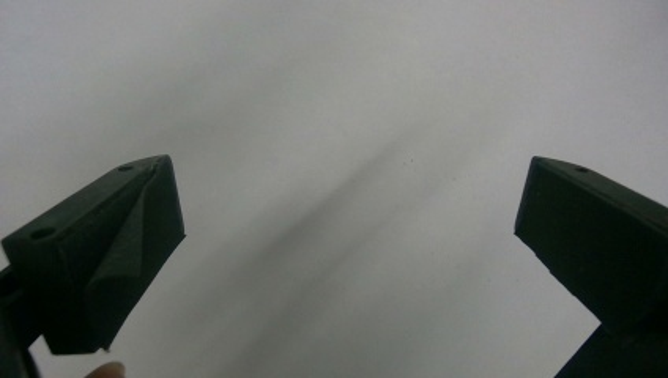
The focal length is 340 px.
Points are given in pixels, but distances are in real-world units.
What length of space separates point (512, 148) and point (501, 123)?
13mm

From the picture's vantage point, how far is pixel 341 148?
0.479 feet

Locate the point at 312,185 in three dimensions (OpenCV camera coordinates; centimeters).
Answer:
(-0.9, -0.2, 14.4)

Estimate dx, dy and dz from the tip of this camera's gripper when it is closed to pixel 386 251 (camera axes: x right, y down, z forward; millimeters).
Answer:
(18, 31, 40)

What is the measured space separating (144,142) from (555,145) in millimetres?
183

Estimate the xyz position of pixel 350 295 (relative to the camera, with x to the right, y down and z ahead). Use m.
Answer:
(0.007, 0.045, 0.145)

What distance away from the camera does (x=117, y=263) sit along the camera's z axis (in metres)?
0.064

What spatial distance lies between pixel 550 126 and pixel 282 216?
133 millimetres

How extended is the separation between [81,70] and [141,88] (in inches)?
0.89

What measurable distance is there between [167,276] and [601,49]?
22.5 centimetres

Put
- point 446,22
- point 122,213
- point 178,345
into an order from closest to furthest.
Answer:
point 122,213
point 178,345
point 446,22

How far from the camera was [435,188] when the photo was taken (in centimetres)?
15.2

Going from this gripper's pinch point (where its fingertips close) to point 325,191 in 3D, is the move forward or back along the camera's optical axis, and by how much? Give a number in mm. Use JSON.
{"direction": "forward", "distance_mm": 37}

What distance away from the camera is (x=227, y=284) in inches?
5.41

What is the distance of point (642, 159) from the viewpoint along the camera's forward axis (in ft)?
0.557

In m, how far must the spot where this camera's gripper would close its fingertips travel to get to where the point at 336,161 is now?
0.039

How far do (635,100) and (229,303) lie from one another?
0.216 m

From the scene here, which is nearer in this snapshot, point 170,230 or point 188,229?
point 170,230

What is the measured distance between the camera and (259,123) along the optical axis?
14.1cm

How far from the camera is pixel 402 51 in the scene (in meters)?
0.152

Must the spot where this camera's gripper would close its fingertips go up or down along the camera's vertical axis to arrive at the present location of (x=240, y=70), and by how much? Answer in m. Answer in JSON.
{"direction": "up", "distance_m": 0.044}

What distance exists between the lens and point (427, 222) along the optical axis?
0.497 feet

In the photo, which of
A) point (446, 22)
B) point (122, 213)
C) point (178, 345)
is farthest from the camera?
point (446, 22)

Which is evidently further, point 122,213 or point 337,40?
point 337,40

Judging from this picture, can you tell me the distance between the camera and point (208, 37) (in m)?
0.139

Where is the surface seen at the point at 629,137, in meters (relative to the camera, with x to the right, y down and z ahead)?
(0.147, -0.026, 0.169)

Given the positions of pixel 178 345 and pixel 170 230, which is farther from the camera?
pixel 178 345
